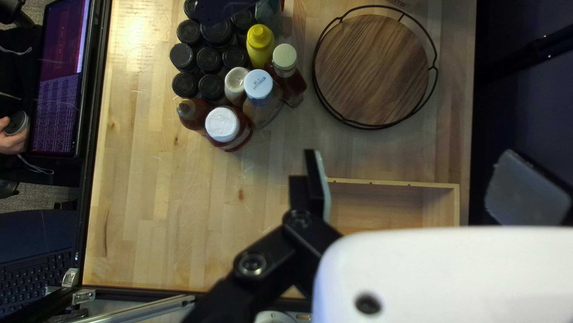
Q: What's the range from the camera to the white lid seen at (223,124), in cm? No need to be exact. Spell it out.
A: forty-nine centimetres
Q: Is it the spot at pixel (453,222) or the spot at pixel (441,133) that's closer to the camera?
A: the spot at pixel (453,222)
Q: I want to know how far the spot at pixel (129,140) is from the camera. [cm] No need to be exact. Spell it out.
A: sixty-five centimetres
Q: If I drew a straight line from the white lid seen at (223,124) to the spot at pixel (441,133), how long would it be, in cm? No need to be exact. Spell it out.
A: forty-four centimetres
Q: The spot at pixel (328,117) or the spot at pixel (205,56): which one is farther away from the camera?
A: the spot at pixel (328,117)
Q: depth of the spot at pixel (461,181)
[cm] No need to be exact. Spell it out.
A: sixty-three centimetres
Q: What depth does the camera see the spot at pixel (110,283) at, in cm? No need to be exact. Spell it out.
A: sixty-three centimetres
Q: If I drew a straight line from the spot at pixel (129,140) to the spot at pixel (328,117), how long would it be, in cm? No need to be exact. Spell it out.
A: forty-one centimetres
